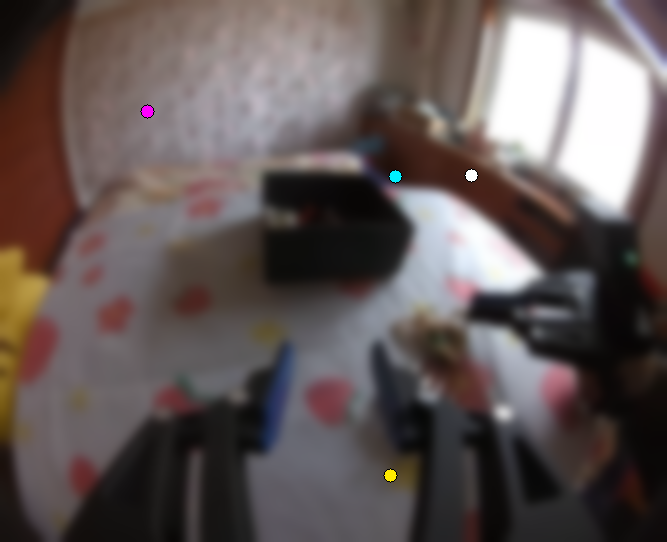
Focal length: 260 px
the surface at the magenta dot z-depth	1.12 m
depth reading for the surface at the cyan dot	1.78 m
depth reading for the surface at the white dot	1.22 m
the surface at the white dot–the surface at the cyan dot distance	0.67 m
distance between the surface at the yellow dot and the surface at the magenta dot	2.12 m
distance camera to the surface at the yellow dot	0.12 m
